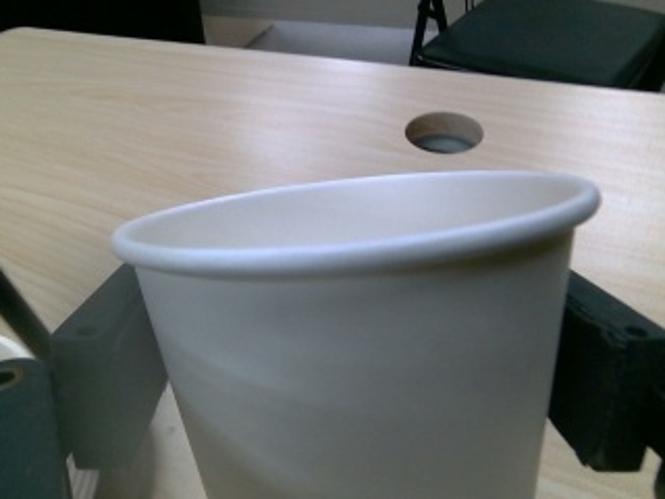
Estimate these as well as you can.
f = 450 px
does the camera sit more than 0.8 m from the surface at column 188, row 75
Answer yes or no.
No

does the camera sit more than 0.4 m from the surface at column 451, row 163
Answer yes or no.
No

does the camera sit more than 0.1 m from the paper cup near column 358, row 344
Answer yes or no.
No

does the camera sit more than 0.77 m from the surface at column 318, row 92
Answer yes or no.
No

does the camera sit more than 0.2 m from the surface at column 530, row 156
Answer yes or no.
Yes

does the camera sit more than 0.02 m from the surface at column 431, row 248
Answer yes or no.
Yes

